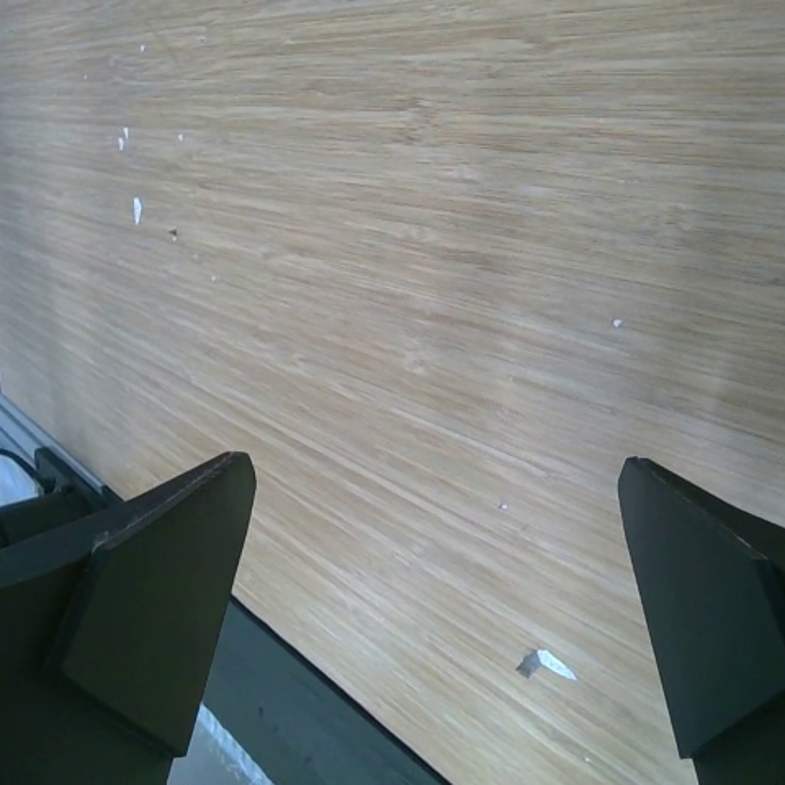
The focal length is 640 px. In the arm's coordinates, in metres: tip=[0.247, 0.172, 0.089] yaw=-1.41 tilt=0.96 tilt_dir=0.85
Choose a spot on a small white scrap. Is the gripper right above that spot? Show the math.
Small white scrap: at (548, 661)
Where the gripper would land: (596, 414)
Gap right in the image ≈ -0.016 m
Gap up in the image ≈ -0.098 m
Image right, in the arm's axes = (cos(yaw), sin(yaw)) = (cos(-1.41), sin(-1.41)) = (0.160, -0.987)
Image up, in the arm's axes = (-sin(yaw), cos(yaw)) = (0.987, 0.160)
Move = gap right × image right + gap up × image up = -0.016 × (0.160, -0.987) + (-0.098) × (0.987, 0.160) = (-0.099, 0.000) m
New position = tip + move = (0.247, 0.172) + (-0.099, 0.000) = (0.148, 0.172) m
Distance to move = √((-0.099)² + 0.000²) = 0.099 m
Lined up (within 0.02 m)? 0.099 ≥ 0.02, so no
